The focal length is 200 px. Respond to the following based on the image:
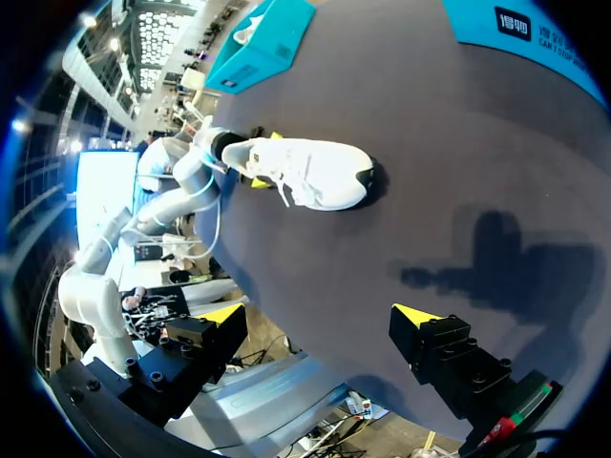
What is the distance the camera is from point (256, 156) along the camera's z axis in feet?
1.006

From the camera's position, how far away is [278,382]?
20.62 inches

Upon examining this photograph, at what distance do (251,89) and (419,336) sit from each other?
74.8 centimetres

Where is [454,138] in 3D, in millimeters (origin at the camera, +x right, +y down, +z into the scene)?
(173, -122, 192)

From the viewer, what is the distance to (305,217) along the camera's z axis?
1.200ft

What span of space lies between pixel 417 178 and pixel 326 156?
4.80 inches

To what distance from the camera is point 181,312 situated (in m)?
1.306

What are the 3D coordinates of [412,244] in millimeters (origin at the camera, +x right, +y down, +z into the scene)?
(122, 13, 242)

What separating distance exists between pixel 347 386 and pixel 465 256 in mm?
813

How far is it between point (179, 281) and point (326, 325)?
3.657 m

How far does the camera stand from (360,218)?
292 mm

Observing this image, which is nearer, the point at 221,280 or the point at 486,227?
the point at 486,227

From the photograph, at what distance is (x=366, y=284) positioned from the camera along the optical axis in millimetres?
289

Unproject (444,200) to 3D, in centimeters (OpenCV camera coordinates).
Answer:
(15.5, -4.2, 21.1)

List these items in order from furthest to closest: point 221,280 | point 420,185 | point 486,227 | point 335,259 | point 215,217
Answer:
point 221,280
point 215,217
point 335,259
point 420,185
point 486,227

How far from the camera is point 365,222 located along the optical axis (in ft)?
0.945

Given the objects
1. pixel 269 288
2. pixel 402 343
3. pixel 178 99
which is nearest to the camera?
pixel 402 343

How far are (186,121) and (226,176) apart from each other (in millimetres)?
4631

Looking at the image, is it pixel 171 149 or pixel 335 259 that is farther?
pixel 171 149

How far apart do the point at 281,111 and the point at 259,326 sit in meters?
2.164

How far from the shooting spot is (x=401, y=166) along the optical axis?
246 millimetres

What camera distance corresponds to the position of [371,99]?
26.3 cm

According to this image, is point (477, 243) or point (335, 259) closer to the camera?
point (477, 243)
